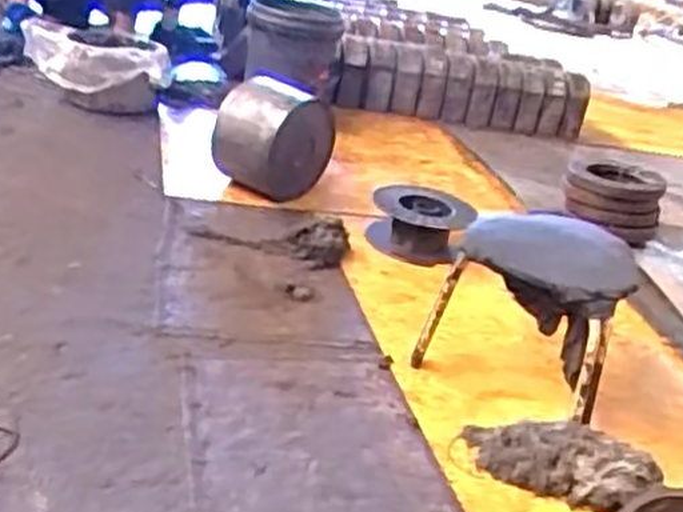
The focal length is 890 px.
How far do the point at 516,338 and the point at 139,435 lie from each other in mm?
770

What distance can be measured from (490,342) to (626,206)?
66.2cm

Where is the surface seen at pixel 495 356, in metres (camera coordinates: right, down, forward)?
(0.282, 0.184, 1.627)

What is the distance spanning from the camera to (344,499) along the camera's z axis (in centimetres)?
122.4

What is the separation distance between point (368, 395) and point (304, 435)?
0.160 meters

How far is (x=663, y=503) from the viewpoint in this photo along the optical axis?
1.193 metres

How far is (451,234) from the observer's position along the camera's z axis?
78.54 inches

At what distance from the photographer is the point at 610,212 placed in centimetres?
217.7

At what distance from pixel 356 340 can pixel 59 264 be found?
0.615 meters

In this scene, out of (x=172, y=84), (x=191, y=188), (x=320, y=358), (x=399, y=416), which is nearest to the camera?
(x=399, y=416)

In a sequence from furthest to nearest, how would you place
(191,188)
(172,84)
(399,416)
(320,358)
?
(172,84)
(191,188)
(320,358)
(399,416)

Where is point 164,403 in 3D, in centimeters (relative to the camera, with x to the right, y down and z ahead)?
(-26.9, 22.5, 137.0)

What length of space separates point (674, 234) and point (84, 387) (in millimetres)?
1489

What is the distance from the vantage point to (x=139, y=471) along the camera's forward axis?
3.905 feet

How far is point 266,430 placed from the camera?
52.44 inches

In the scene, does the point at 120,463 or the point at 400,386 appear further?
the point at 400,386

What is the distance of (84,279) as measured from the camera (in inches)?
68.51

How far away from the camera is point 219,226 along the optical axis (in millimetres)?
2050

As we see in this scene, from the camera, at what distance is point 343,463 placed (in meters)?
1.307

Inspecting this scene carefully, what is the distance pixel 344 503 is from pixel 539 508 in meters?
0.276

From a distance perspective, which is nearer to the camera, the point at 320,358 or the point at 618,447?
the point at 618,447

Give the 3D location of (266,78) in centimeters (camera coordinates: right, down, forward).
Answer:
(-21.3, -50.4, 254.5)

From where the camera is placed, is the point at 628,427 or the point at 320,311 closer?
the point at 628,427
